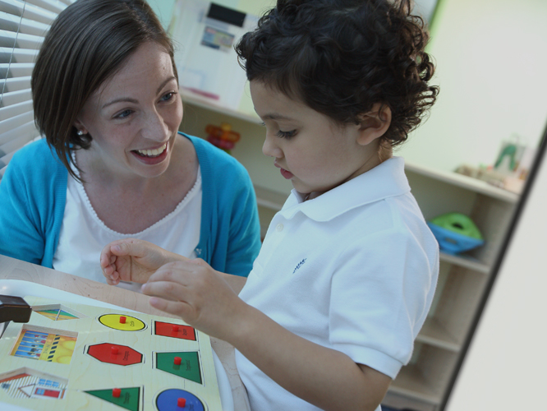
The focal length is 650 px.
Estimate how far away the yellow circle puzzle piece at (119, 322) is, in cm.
89.4
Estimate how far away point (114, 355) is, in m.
0.79
